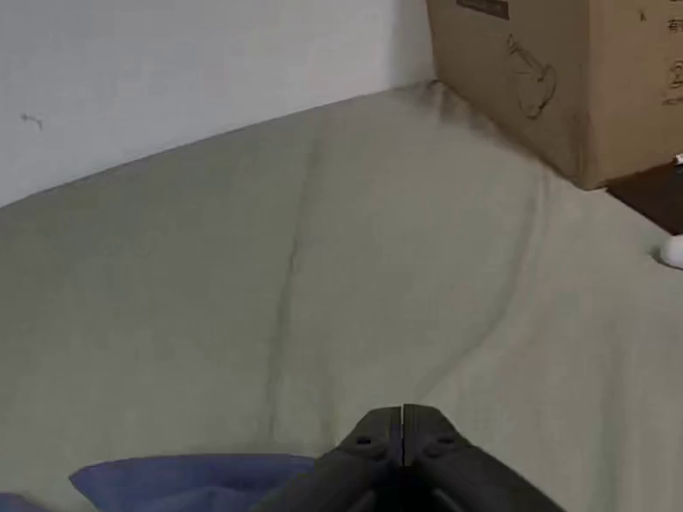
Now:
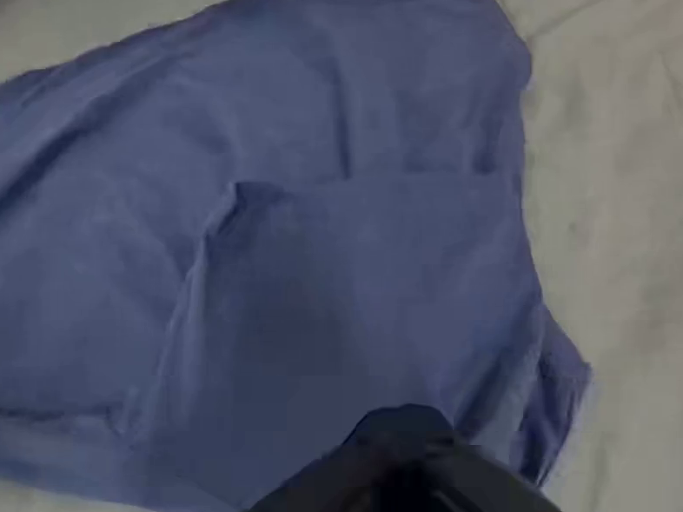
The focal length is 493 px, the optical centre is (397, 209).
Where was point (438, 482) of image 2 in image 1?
on the gripper
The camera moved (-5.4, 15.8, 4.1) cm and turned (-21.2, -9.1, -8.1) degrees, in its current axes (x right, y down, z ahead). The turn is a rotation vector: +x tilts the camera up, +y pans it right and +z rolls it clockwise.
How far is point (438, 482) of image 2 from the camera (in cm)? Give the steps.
Same point in image 1: it moves with the camera, so can't triangulate
Depth by eye ≈ 7.7 cm
